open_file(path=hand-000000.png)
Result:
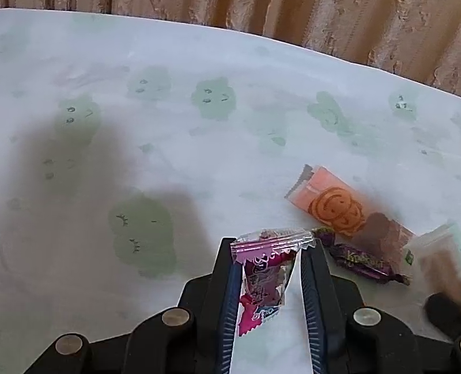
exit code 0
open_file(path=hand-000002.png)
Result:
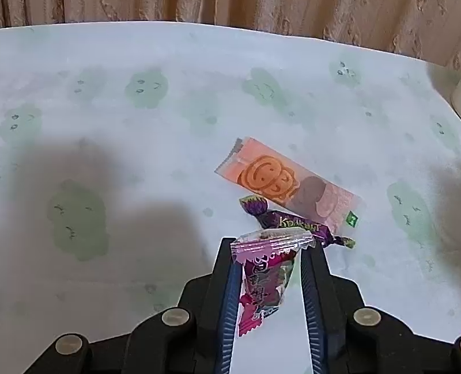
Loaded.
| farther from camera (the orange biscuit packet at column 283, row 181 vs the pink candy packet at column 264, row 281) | The orange biscuit packet |
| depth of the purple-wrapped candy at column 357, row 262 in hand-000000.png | 246 millimeters |
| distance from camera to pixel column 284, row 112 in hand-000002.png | 349 millimeters |
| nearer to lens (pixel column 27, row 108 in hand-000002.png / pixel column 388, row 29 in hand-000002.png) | Pixel column 27, row 108 in hand-000002.png |
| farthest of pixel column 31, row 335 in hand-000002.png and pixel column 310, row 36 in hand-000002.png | Pixel column 310, row 36 in hand-000002.png |
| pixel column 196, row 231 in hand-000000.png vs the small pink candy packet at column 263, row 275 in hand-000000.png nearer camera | The small pink candy packet at column 263, row 275 in hand-000000.png |
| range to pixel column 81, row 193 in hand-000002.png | 256 millimeters |
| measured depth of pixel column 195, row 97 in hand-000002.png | 343 millimeters |
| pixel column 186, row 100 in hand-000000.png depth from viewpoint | 333 millimeters |
